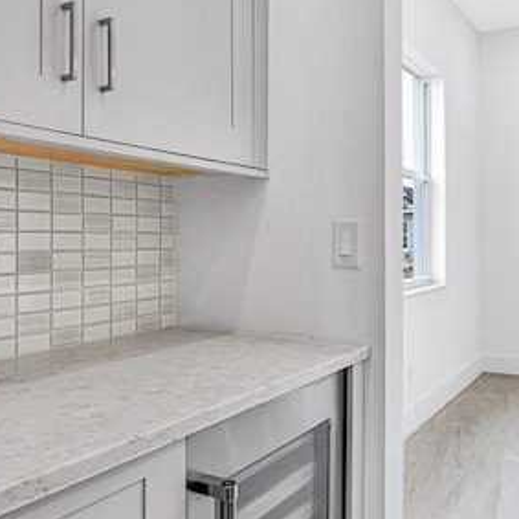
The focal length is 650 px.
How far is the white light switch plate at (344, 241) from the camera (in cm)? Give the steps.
Endpoints: (346, 219), (346, 269)
Physical span: about 11.9 cm
Span in the image = 269 - 219 = 50 px
Depth = focal length * physical span / span in the image = 650 * 11.9 / 50 = 154.7 cm
